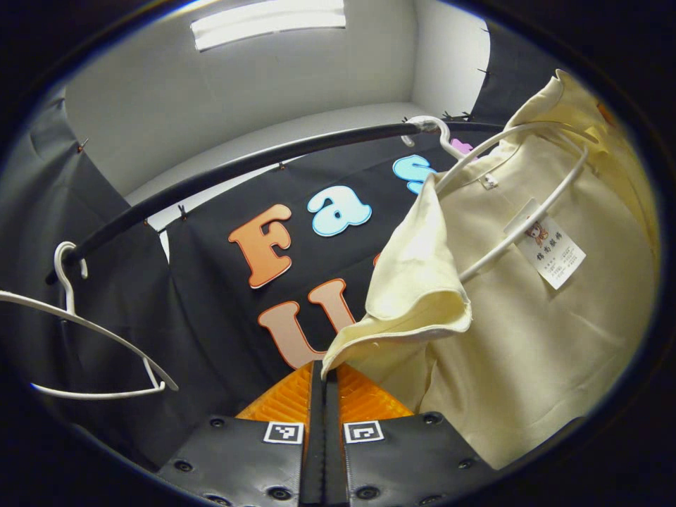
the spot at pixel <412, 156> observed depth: 0.95 metres
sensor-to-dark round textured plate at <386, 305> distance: dark round textured plate not found
